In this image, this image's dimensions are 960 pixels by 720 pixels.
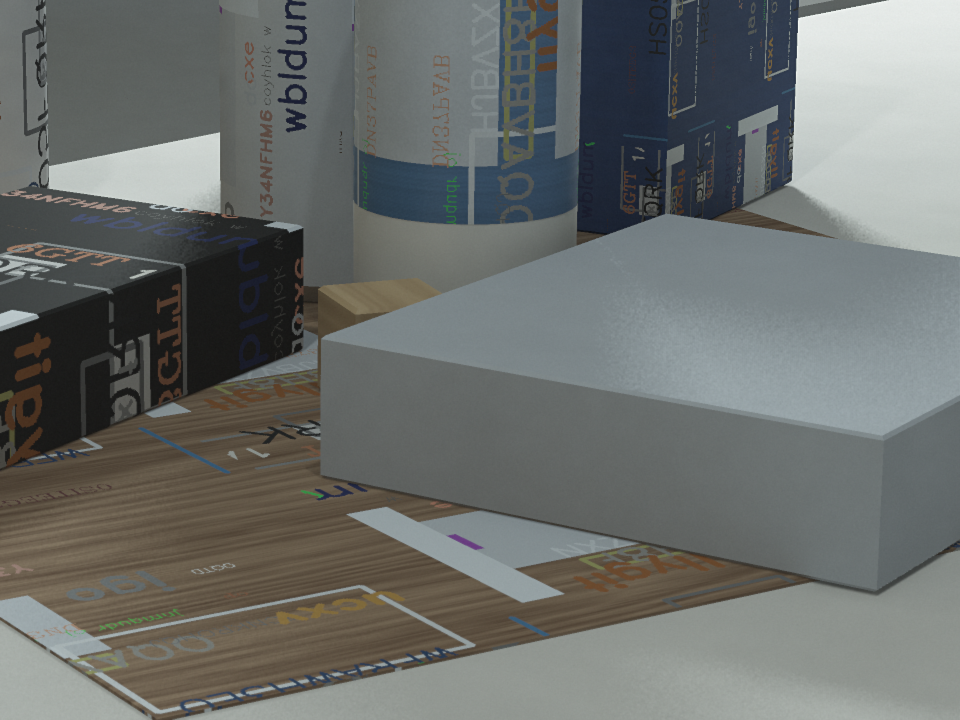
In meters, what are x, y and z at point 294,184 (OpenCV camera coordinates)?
(-0.052, -0.049, 0.936)

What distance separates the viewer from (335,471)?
783 mm

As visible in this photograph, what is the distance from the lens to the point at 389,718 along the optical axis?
0.638 m

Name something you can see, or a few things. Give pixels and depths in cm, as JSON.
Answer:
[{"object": "box", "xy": [677, 397], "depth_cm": 72.9}]

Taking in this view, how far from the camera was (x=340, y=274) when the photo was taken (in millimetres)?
941

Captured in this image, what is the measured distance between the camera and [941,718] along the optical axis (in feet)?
2.108

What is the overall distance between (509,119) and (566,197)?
0.103ft

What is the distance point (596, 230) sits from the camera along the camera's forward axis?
1037 millimetres

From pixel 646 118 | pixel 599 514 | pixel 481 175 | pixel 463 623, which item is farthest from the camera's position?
pixel 646 118

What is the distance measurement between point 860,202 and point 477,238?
0.257 meters

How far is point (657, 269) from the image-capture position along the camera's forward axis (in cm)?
84.5

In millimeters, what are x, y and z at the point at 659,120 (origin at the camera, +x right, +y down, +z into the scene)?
(55, -73, 1019)

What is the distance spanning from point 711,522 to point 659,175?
1.010ft

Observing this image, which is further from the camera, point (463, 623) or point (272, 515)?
point (272, 515)

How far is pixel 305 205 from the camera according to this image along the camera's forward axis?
0.937 meters

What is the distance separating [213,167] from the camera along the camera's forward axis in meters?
1.131

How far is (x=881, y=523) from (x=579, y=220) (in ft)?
1.132

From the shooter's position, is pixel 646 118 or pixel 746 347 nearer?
pixel 746 347
